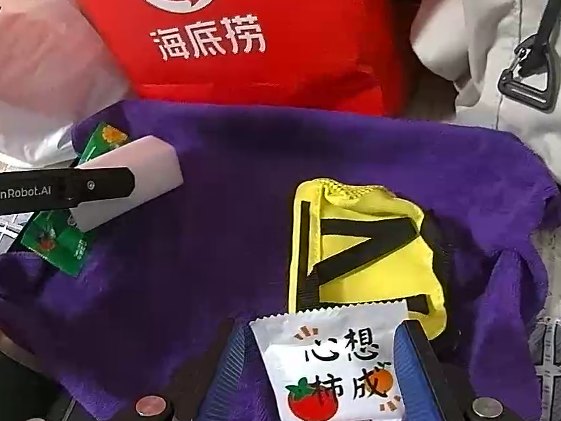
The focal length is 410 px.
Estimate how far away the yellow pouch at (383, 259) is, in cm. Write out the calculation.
Physical span ≈ 7.8 cm
Edges: (292, 246), (447, 268)
Span in the image = sqrt((447 - 292)^2 + (268 - 246)^2) = 157 px
Distance from the camera = focal length * physical span / span in the image = 410 * 7.8 / 157 = 20.4 cm
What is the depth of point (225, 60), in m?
0.252
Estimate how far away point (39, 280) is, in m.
0.257
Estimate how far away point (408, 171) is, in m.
0.234
